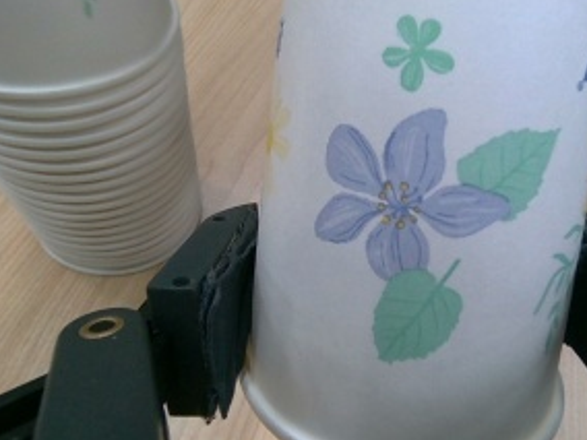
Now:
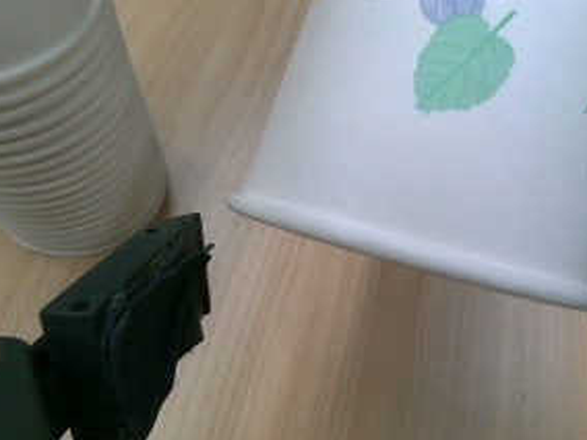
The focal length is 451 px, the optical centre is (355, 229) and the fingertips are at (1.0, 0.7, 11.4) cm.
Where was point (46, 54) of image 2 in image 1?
[119, 72]
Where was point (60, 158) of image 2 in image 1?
[110, 171]
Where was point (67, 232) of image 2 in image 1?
[100, 248]
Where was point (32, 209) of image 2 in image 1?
[71, 220]
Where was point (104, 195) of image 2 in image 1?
[142, 215]
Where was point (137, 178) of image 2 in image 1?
[174, 204]
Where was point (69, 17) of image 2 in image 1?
[145, 42]
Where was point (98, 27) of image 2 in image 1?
[167, 57]
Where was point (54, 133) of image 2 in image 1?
[110, 146]
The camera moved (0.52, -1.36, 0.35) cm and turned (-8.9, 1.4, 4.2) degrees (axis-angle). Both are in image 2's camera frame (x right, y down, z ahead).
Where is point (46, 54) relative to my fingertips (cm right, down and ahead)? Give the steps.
In image 1: (119, 72)
Lens distortion: small
With the camera's turn undone = (119, 72) rotated by (8.9, -1.4, -4.2) degrees = (74, 6)
Shift in y = 6 - 54 = -48 px
Pixels from centre = 6 - 229 = -223 px
Depth = (focal length · move down - pixels from centre · move ahead) / shift = (451 · (-1.36) - (-223) · 0.35) / (-48) = (-613.36 - (-78.05)) / (-48) = -535.31 / (-48) = 11.2 cm
Right of the camera = (x - centre x) · depth / focal length = (46 - 355) · 11.2 / 451 = -7.7 cm
Down from the camera = (y - centre y) · depth / focal length = (54 - 229) · 11.2 / 451 = -4.3 cm
Offset = (right, down, depth) - fingertips = (-7.7, -4.3, 11.2) - (1.0, 0.7, 11.4) = (-8.7, -5.0, -0.2) cm
Between the fingers? no
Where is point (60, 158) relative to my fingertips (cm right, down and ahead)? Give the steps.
In image 1: (110, 171)
Lens distortion: small
With the camera's turn undone = (110, 171) rotated by (8.9, -1.4, -4.2) degrees = (81, 116)
Shift in y = 116 - 158 = -42 px
Pixels from centre = 116 - 229 = -113 px
Depth = (focal length · move down - pixels from centre · move ahead) / shift = (451 · (-1.36) - (-113) · 0.35) / (-42) = (-613.36 - (-39.55)) / (-42) = -573.81 / (-42) = 13.7 cm
Right of the camera = (x - centre x) · depth / focal length = (60 - 355) · 13.7 / 451 = -9.0 cm
Down from the camera = (y - centre y) · depth / focal length = (158 - 229) · 13.7 / 451 = -2.2 cm
Offset = (right, down, depth) - fingertips = (-9.0, -2.2, 13.7) - (1.0, 0.7, 11.4) = (-10.0, -2.9, 2.3) cm
Between the fingers? no
